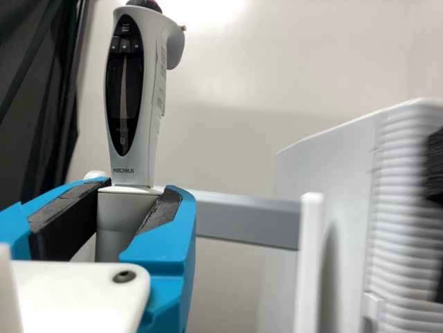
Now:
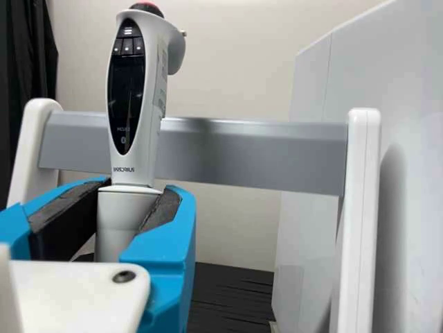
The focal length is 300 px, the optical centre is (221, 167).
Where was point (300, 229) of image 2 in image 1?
[277, 294]
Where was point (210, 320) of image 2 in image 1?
out of view
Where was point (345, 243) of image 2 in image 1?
[301, 282]
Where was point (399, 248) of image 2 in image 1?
[339, 291]
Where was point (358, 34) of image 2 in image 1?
[314, 147]
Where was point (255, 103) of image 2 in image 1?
[244, 188]
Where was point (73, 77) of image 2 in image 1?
[88, 155]
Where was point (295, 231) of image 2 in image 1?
[273, 296]
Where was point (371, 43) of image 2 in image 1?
[321, 153]
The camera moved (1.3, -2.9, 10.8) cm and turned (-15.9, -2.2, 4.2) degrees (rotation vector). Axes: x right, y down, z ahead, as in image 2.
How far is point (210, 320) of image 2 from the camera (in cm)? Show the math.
Match in image 1: out of view, so can't triangulate
Depth ≈ 55.4 cm
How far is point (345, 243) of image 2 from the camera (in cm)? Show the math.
Match in image 1: (301, 282)
Lens distortion: small
Corrected for the turn = (301, 282) rotated by (15.9, 2.2, -4.2) degrees = (313, 188)
Parallax in y = 188 − 243 = -55 px
Pixels from centre = 188 − 167 = 21 px
Depth = (focal length × move down − pixels from centre × move ahead) ÷ parallax = (300 × (-2.9) − 21 × 10.8) ÷ (-55) = (-870 − 226.8) ÷ (-55) = -1096.8 ÷ (-55) = 19.9 cm
